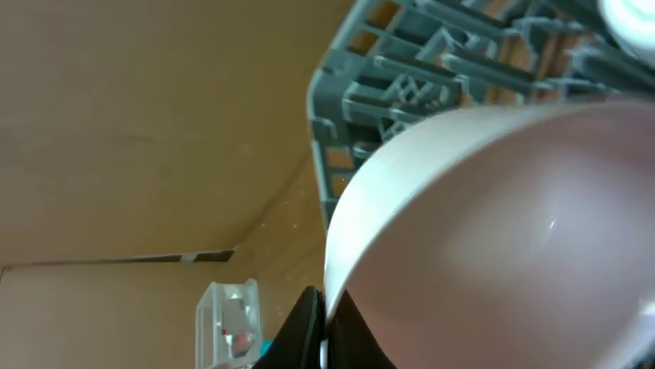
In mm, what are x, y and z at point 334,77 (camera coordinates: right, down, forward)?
(10, -112, 352)

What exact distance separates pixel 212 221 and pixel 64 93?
17.97 inches

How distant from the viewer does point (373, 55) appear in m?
0.331

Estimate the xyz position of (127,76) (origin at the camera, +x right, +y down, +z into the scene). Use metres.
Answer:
(-0.231, -0.125, 0.387)

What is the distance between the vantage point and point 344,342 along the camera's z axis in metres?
0.063

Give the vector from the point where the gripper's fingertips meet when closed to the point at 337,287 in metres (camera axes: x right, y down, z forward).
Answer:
(0.003, -0.009, -0.011)

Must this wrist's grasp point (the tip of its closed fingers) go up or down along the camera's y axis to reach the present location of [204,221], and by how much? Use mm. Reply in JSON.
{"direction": "down", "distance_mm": 58}

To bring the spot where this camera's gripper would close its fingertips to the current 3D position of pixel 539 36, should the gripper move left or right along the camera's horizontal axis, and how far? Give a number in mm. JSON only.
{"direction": "right", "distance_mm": 149}

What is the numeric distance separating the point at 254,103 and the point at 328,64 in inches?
6.21

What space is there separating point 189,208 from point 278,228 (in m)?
0.207

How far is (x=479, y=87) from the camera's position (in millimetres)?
266

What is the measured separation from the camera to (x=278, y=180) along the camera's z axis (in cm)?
67.4

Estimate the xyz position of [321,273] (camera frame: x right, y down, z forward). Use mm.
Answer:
(-4, 136, 502)

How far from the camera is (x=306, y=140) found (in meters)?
0.562

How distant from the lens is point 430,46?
1.043 feet

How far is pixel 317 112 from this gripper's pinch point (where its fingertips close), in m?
0.287

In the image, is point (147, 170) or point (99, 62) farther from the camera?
point (147, 170)

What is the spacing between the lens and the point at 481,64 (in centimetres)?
21.1

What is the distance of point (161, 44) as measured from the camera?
0.357 m

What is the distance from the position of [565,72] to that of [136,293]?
4.242ft

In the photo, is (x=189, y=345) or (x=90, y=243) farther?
(x=189, y=345)

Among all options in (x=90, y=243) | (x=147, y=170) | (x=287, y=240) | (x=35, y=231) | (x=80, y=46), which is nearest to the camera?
(x=80, y=46)

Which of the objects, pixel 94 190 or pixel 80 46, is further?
pixel 94 190

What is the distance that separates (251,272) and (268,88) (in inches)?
20.84

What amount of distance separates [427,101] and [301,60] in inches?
6.63

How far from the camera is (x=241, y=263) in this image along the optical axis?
3.029ft

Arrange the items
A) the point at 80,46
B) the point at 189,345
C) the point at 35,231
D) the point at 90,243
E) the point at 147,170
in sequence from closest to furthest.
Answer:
the point at 80,46, the point at 147,170, the point at 35,231, the point at 90,243, the point at 189,345
